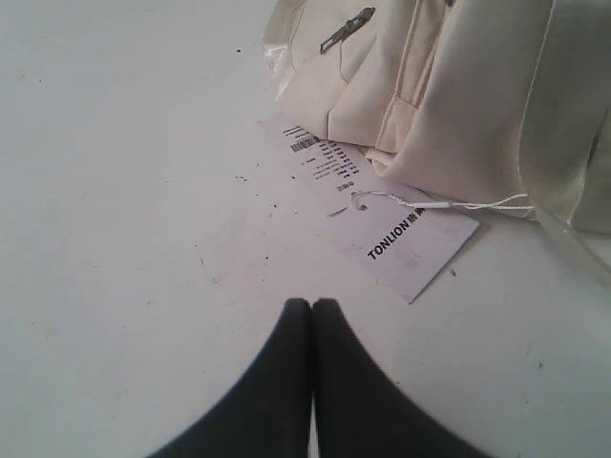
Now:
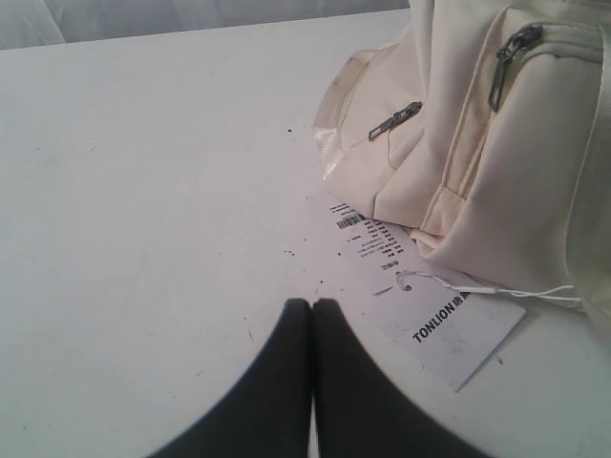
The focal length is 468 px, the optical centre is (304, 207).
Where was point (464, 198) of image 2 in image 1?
[417, 108]
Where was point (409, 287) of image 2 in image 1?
[364, 207]
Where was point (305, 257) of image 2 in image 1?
[258, 182]
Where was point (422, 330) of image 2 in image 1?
[377, 248]
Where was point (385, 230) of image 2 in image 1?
[340, 151]
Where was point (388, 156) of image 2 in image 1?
[340, 68]
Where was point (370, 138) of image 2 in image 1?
[322, 51]
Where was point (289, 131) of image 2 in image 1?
[239, 51]
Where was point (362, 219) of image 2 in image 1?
[317, 142]
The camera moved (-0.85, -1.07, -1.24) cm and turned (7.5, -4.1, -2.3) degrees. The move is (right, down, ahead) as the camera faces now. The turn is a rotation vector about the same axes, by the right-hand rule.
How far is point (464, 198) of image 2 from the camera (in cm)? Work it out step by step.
In image 1: (417, 108)
Lens distortion: small
Without the rotation = (417, 108) rotated by (-7.5, 4.1, 2.3) degrees = (453, 175)
Disparity in y = 175 − 198 = -23 px
Pixels from centre = 175 − 207 = -32 px
Depth = (focal length × move down − pixels from centre × move ahead) ÷ disparity = (468 × (-1.07) − (-32) × (-1.24)) ÷ (-23) = (-500.76 − 39.68) ÷ (-23) = -540.44 ÷ (-23) = 23.5 cm
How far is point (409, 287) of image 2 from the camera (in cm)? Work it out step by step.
In image 1: (364, 207)
Lens distortion: small
Without the rotation = (364, 207) rotated by (-7.5, 4.1, 2.3) degrees = (398, 272)
Disparity in y = 272 − 287 = -15 px
Pixels from centre = 272 − 207 = 65 px
Depth = (focal length × move down − pixels from centre × move ahead) ÷ disparity = (468 × (-1.07) − 65 × (-1.24)) ÷ (-15) = (-500.76 − (-80.6)) ÷ (-15) = -420.16 ÷ (-15) = 28.0 cm
